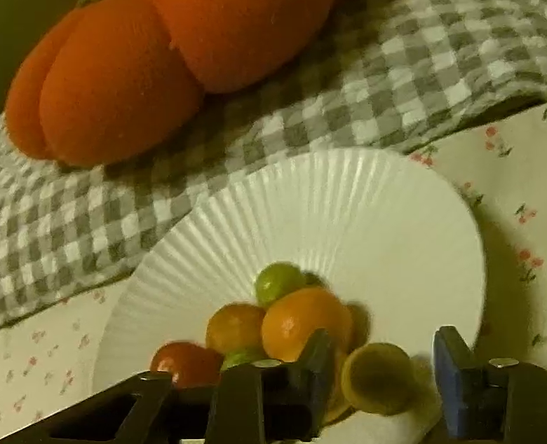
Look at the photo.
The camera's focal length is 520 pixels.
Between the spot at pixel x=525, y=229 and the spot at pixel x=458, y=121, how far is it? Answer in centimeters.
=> About 7.8 cm.
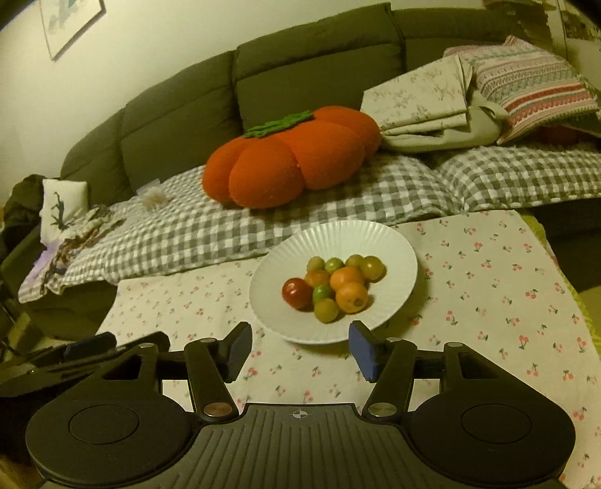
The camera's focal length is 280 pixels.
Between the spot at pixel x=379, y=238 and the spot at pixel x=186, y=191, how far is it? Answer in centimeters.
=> About 58.1 cm.
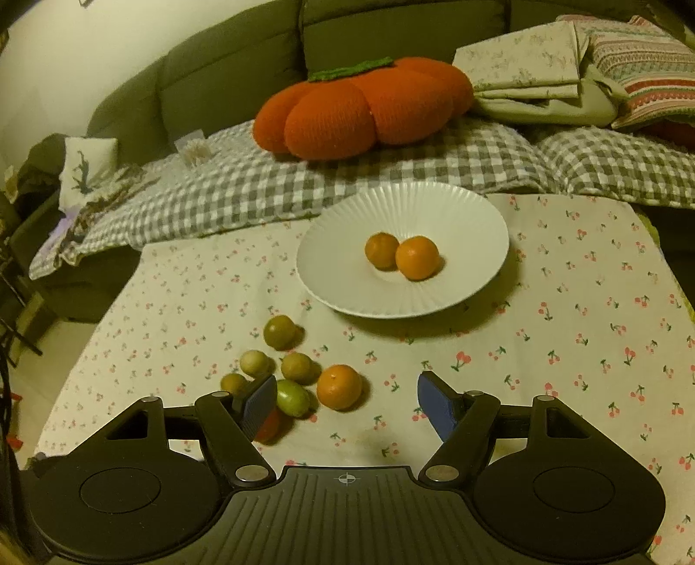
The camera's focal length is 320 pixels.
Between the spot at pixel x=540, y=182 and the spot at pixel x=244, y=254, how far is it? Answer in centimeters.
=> About 40.2 cm.
